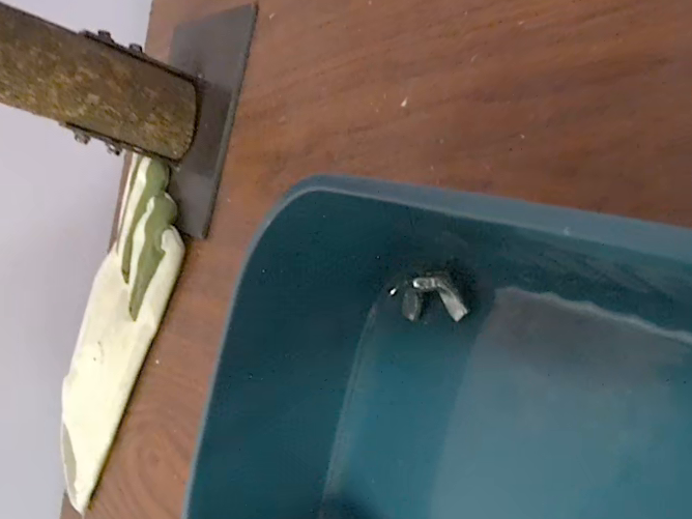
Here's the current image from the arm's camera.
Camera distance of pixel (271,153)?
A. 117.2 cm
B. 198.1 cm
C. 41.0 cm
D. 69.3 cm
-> C.
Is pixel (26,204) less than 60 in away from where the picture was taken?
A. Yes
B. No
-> A.
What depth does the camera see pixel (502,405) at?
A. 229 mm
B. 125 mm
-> A.
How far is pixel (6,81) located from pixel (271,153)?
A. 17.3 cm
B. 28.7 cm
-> A.
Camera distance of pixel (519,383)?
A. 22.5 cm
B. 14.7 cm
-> A.
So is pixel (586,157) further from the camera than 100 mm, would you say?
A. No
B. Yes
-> B.
